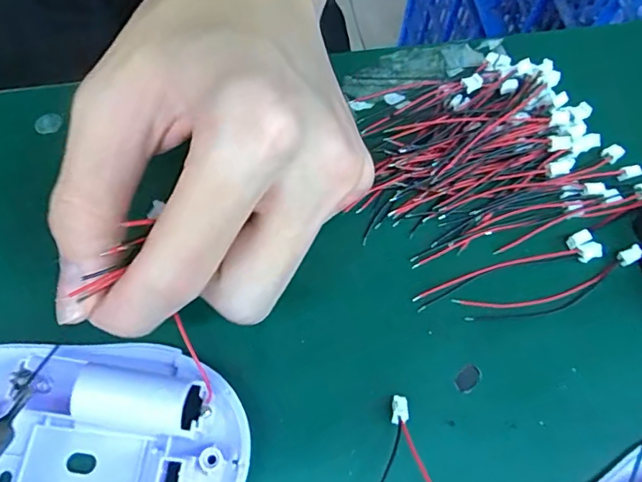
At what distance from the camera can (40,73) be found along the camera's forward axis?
27.8cm

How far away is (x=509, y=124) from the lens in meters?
0.202

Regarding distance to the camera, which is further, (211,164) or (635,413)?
(635,413)

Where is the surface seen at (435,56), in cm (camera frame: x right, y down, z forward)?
(5.1, -8.3, 22.9)

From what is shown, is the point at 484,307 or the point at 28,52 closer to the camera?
the point at 484,307

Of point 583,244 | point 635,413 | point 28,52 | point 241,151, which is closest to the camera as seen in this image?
point 241,151

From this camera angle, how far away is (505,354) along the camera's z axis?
171 mm

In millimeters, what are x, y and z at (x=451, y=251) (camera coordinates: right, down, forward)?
(48, 4, 186)

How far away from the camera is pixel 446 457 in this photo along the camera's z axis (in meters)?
0.156

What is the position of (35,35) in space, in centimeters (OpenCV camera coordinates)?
(-15.6, -11.2, 27.7)

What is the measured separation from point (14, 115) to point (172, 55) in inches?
4.30

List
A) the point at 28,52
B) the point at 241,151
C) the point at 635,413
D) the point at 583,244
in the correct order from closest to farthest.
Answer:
1. the point at 241,151
2. the point at 635,413
3. the point at 583,244
4. the point at 28,52

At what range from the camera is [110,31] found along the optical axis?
27.8 centimetres

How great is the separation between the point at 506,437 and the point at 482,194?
8.7 cm

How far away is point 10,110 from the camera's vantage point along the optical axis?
0.677 feet

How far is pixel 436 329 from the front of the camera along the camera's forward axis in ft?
0.571

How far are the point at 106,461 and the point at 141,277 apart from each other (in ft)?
0.215

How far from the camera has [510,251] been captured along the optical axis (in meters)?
0.188

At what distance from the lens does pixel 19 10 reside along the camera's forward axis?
275 mm

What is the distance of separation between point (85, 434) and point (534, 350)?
14.6cm

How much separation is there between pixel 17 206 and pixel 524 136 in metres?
0.195

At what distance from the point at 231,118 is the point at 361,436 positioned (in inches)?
4.07

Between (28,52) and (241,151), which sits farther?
(28,52)
